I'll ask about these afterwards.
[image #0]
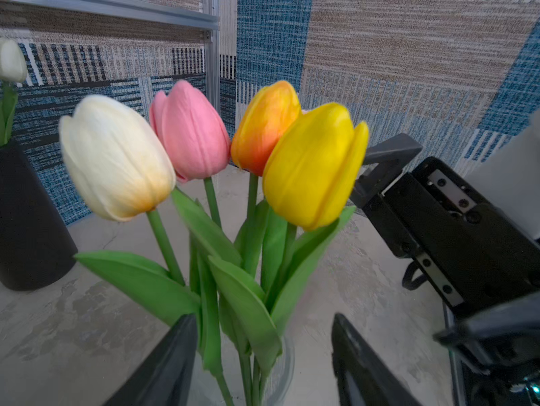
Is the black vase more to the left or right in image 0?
left
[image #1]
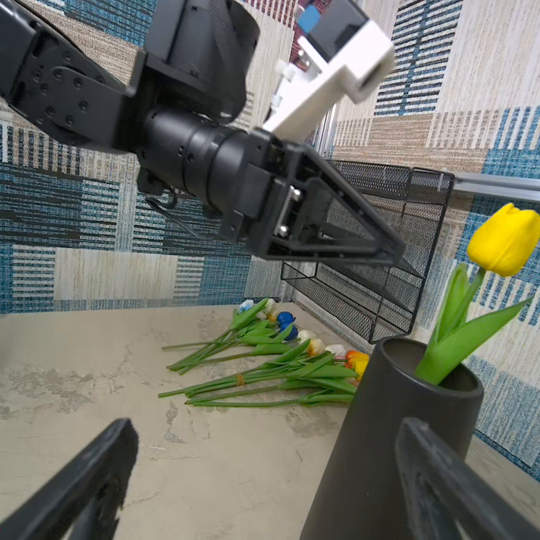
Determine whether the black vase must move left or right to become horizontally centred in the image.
left
